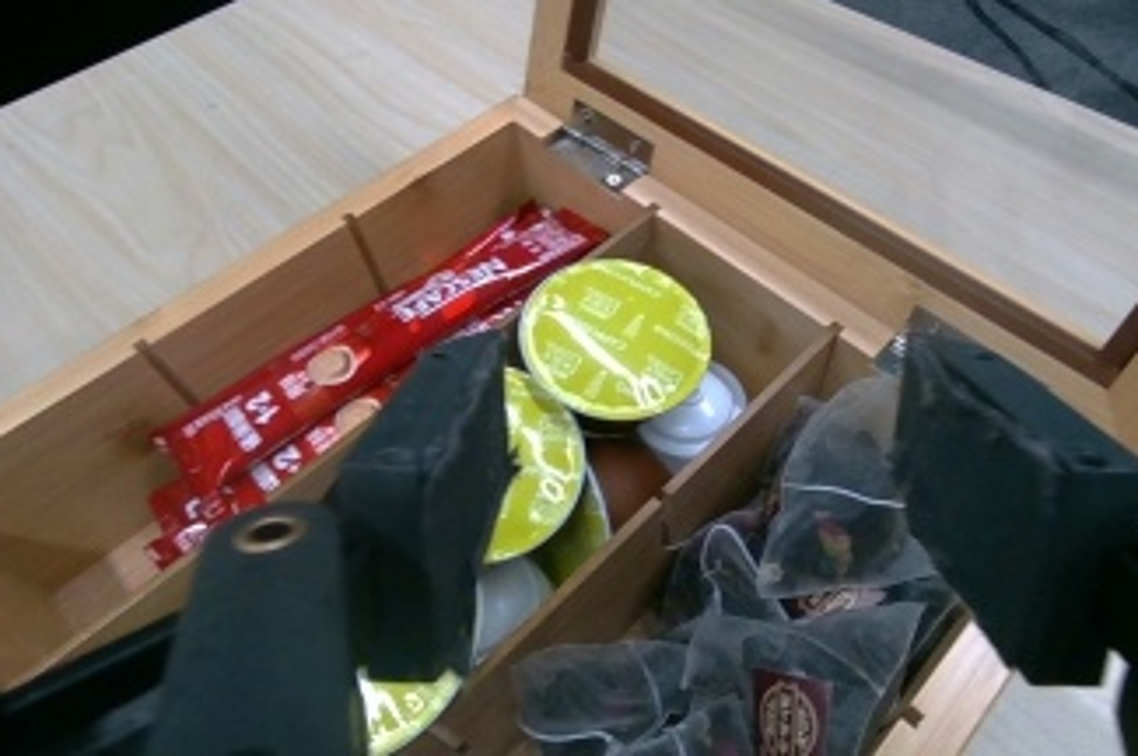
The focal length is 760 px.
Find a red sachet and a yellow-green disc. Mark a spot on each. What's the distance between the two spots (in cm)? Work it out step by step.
Red sachet: at (225, 432), depth: about 21.9 cm
Yellow-green disc: at (614, 327), depth: about 21.2 cm
Difference in the image plane: about 11.7 cm
Depth difference = 21.9 - 21.2 = 0.7 cm
Distance = sqrt(difference in the image plane^2 + depth difference^2) = sqrt(11.7^2 + 0.7^2) = 11.7 cm
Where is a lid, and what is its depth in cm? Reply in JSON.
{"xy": [964, 197], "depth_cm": 19.7}
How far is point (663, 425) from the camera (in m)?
0.23
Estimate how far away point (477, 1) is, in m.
0.46
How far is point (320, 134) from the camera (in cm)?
38.7
